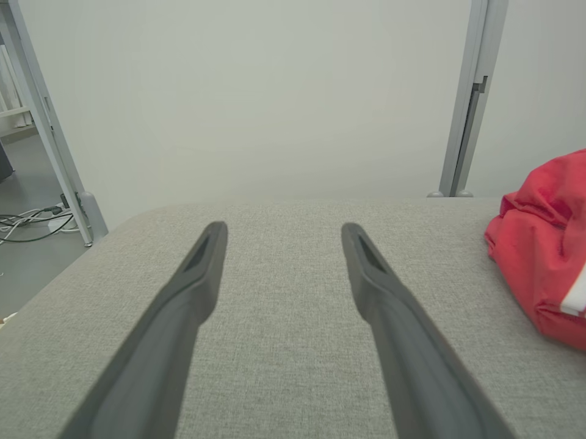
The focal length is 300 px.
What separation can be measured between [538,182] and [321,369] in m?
0.25

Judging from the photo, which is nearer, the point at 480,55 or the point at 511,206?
the point at 511,206

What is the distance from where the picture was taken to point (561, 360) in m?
0.20

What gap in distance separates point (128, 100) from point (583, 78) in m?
0.99

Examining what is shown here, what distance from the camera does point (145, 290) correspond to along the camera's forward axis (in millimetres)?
295

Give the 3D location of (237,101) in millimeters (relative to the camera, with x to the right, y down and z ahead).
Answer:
(-126, -268, 667)

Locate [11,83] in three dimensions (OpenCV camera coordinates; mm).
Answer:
(-2378, -1154, 2381)

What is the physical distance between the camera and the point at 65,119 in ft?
2.41

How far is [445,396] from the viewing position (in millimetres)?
54

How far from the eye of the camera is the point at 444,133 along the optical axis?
0.65m

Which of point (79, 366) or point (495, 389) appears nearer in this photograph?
point (495, 389)

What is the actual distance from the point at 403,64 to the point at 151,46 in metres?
0.54

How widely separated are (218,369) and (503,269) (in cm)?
24.8

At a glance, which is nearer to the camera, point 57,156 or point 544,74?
point 544,74

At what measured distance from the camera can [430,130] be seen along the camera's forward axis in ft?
2.13

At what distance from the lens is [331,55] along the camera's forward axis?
0.60 m

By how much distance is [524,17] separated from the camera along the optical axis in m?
0.53

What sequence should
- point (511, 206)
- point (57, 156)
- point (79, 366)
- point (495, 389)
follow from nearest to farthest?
1. point (495, 389)
2. point (79, 366)
3. point (511, 206)
4. point (57, 156)

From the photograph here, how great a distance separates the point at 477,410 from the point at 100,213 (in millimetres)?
1029

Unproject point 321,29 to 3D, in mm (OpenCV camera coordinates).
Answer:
(58, -378, 577)

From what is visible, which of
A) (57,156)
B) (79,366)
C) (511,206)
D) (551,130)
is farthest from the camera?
(57,156)

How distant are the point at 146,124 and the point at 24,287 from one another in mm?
645

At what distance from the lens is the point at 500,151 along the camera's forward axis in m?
0.66
